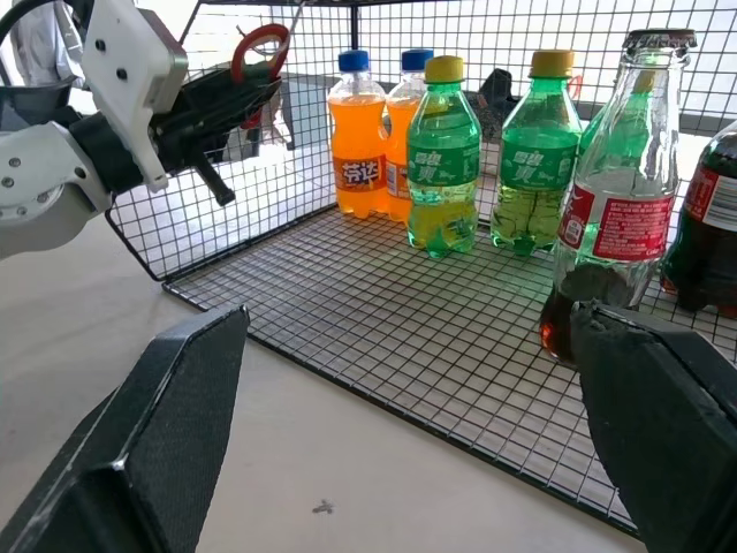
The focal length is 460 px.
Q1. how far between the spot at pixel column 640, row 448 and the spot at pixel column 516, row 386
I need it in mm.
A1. 191

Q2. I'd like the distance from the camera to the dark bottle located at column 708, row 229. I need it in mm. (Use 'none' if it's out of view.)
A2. 287

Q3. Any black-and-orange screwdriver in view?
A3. no

